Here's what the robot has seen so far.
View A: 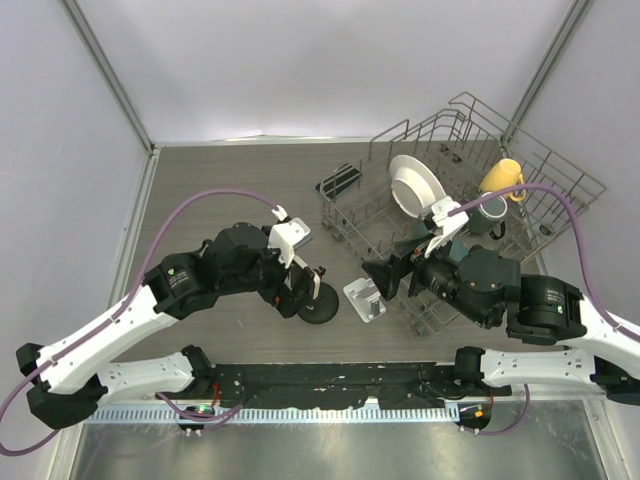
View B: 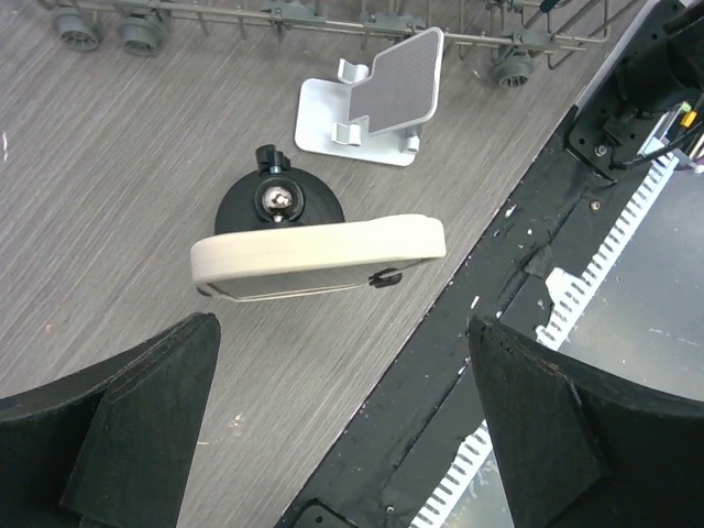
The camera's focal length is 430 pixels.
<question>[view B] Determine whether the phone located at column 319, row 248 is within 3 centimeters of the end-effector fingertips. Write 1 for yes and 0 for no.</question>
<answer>0</answer>
